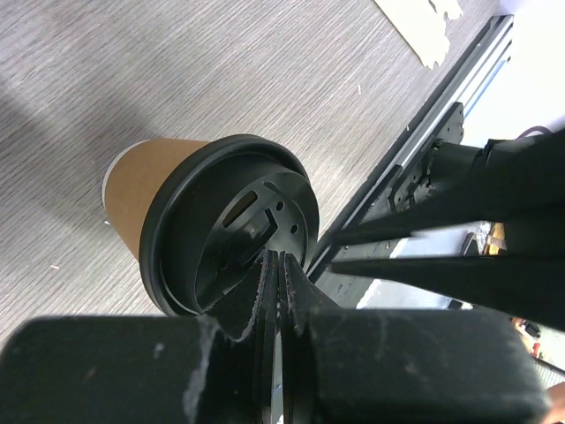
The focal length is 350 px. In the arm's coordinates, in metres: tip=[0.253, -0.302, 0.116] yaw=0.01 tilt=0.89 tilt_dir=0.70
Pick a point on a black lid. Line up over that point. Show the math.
Black lid: pixel (240, 198)
Spot straight below the gripper: (163, 200)
Offset right in the image ≈ -0.020 m, ignoring height (the point only appears right of the landing spot because of the viewpoint)
Offset up in the image ≈ 0.031 m
Image right, in the arm's axes = (cos(yaw), sin(yaw)) = (cos(0.01), sin(0.01)) = (1.000, 0.010)
Image up, in the arm's axes = (-sin(yaw), cos(yaw)) = (-0.010, 1.000)
Move = offset right × image right + offset up × image up = -0.020 × (1.000, 0.010) + 0.031 × (-0.010, 1.000) = (-0.020, 0.031) m
Target = tip + move = (0.253, -0.302) + (-0.020, 0.031) = (0.233, -0.271) m
Length of the move = √((-0.020)² + 0.031²) = 0.037 m
Lined up before moving (within 0.02 m)? 0.037 ≥ 0.02, so no
